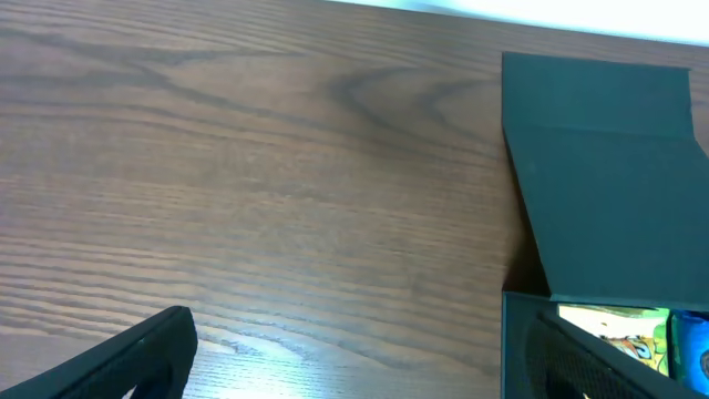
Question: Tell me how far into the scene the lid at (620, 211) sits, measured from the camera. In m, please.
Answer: ~0.304 m

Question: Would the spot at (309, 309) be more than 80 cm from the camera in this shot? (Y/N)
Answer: N

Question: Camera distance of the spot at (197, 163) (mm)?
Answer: ~340 mm

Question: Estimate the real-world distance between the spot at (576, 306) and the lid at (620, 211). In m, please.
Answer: ~0.091 m

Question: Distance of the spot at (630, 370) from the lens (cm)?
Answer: ~6.3 cm

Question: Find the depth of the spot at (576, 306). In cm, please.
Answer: ~31.5 cm

